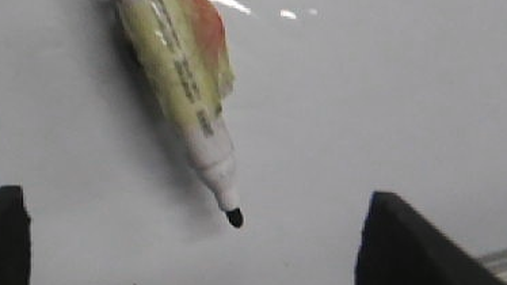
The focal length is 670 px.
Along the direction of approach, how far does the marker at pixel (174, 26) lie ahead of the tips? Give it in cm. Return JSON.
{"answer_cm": 8.8}
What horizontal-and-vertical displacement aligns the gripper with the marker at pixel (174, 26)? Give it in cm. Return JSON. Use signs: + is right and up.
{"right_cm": -0.5, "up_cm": 0.9}
